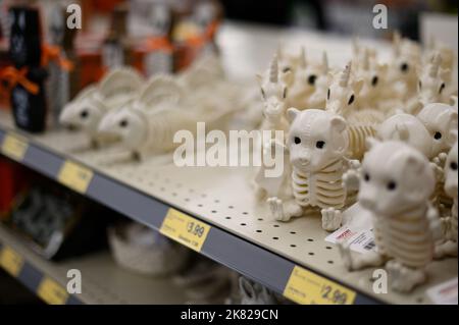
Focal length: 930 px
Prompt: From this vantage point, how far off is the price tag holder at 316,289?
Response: Depth: 78.1 cm.

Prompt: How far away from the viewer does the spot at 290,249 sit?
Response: Its depth is about 83.2 cm.

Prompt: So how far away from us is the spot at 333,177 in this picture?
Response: Close to 87.3 cm.

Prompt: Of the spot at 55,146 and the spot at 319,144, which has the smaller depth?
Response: Looks like the spot at 319,144.

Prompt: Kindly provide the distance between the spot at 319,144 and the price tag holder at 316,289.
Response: 14.0 cm

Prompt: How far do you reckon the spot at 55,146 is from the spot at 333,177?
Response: Around 43.0 cm.

